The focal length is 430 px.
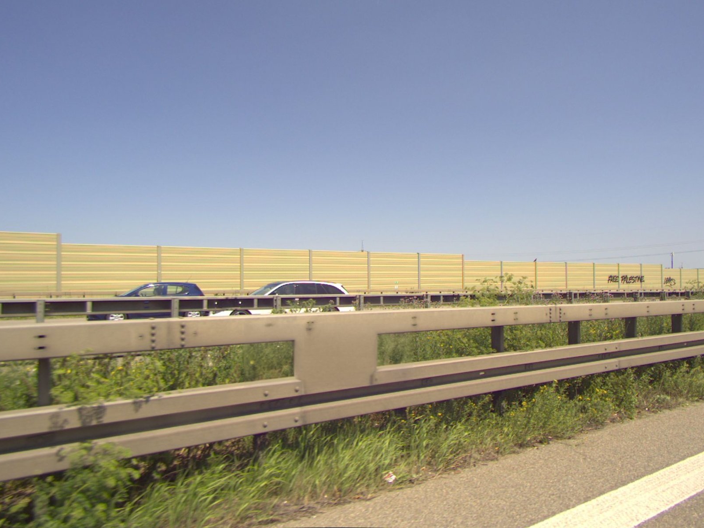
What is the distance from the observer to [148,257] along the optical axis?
25031 mm

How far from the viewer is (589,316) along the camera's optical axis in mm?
5176

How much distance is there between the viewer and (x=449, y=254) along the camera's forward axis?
37.9 metres

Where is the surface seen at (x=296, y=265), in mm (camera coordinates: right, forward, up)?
(-3886, 30138, -145)

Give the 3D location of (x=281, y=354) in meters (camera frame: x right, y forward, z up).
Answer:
(-0.71, 4.31, -0.87)

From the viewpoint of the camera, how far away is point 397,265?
34884mm

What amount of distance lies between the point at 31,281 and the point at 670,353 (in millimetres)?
26344

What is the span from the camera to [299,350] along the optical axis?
470cm

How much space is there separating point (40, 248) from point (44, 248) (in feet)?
0.57

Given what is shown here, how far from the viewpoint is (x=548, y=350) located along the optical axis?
173 inches

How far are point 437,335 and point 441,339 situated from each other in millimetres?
64

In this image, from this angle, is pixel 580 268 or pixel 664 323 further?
pixel 580 268

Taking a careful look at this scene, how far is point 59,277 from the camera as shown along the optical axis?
74.2ft

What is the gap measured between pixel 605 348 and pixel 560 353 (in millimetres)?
772

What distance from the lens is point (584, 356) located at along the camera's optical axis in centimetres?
487

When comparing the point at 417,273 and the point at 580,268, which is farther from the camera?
the point at 580,268

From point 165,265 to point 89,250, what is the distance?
3.98 meters

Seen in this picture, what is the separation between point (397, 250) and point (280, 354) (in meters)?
31.0

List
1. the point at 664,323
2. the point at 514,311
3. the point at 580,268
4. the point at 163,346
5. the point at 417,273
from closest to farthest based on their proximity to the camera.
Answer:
the point at 163,346 < the point at 514,311 < the point at 664,323 < the point at 417,273 < the point at 580,268

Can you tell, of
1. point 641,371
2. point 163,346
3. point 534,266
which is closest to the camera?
point 163,346

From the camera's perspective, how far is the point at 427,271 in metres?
36.5

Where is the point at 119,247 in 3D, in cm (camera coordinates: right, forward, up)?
(-1321, 2420, 92)

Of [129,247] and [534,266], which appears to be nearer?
[129,247]
